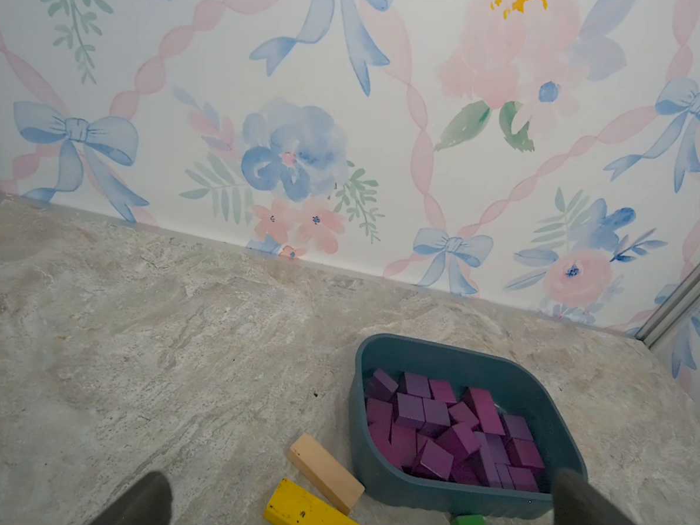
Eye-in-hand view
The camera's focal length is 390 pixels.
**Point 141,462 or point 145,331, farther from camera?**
point 145,331

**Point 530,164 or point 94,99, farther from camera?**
point 530,164

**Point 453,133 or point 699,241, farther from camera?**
point 699,241

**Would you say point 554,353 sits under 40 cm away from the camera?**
no

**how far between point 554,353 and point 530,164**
~29.5 cm

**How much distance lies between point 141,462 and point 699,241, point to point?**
~92.0 cm

